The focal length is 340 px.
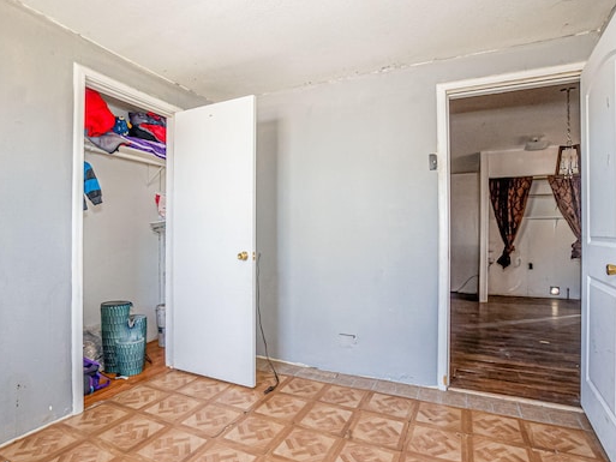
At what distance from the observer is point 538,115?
3.71 m

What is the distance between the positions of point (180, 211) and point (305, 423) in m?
1.75

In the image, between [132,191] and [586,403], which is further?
[132,191]

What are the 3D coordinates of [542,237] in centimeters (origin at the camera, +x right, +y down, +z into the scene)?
(403, 11, 581)

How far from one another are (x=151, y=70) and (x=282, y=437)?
2.56 meters

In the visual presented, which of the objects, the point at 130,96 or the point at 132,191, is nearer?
the point at 130,96

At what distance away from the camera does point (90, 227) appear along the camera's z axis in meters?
2.92

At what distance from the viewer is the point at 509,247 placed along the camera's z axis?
19.3 feet

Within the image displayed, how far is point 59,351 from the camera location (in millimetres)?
1971

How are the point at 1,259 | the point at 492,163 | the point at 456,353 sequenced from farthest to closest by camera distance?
the point at 492,163 > the point at 456,353 > the point at 1,259

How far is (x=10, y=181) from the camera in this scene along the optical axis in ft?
5.79

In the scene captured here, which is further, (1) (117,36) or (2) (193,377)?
(2) (193,377)

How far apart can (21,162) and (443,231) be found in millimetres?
2483

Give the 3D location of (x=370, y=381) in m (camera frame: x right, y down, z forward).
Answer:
(0.46, 1.11, 2.50)

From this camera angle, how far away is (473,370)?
269cm

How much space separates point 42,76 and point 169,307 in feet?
5.71

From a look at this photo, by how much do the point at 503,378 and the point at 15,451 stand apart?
9.91 ft

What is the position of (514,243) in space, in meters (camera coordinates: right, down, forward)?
(3.62, 0.21, 5.93)

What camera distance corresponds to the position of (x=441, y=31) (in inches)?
79.3

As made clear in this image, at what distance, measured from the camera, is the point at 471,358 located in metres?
2.98

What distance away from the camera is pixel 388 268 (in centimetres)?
248

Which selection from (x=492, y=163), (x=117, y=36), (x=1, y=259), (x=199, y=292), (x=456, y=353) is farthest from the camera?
(x=492, y=163)

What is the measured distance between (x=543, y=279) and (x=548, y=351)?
3.17m
